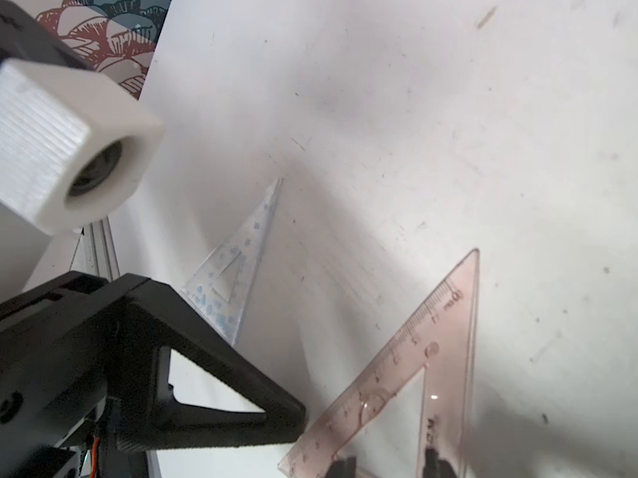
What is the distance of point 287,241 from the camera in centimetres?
18.3

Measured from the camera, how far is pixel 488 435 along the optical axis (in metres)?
0.10

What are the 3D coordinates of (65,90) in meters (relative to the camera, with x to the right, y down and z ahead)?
(-0.055, -0.031, 0.100)

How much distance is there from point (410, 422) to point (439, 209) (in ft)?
0.21

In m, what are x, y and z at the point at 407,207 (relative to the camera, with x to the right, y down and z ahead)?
(0.030, -0.010, 0.129)

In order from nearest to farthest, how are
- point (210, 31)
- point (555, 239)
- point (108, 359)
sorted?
point (555, 239)
point (108, 359)
point (210, 31)

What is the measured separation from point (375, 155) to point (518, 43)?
0.06 meters

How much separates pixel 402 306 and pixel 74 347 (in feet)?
0.35

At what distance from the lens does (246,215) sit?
218 millimetres

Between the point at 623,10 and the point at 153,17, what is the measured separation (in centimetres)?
52.4

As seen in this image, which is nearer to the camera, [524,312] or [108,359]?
[524,312]

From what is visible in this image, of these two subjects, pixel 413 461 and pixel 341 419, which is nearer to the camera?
pixel 413 461

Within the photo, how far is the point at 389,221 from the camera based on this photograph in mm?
135

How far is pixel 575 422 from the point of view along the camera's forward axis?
8.1cm

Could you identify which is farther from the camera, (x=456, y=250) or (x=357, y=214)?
(x=357, y=214)

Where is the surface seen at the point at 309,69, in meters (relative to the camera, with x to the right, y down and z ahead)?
(-0.003, -0.076, 0.196)

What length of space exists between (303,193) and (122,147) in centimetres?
8.0

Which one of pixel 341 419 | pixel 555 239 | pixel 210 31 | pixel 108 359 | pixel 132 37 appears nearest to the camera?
pixel 555 239

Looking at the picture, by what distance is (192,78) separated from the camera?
33.8 centimetres

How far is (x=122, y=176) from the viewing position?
0.384 ft

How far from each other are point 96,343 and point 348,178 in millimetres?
105

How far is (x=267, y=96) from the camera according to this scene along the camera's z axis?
0.23m

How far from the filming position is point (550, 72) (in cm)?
9.7
